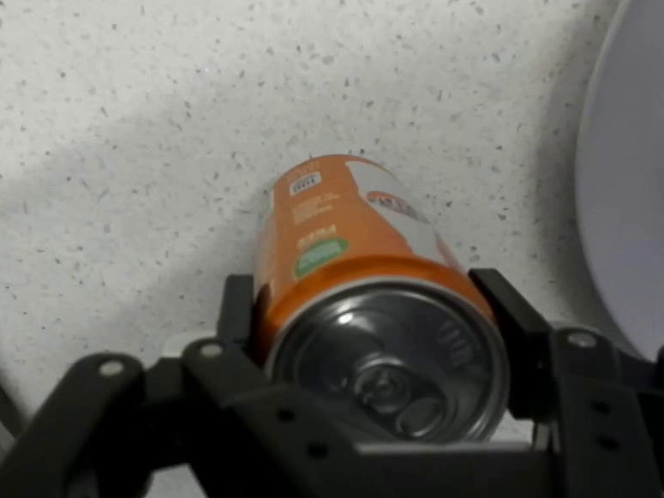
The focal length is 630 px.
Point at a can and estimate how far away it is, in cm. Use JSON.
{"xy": [375, 325], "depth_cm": 13.7}
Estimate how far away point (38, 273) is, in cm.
26.0
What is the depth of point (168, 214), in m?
0.244
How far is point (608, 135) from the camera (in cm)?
21.2
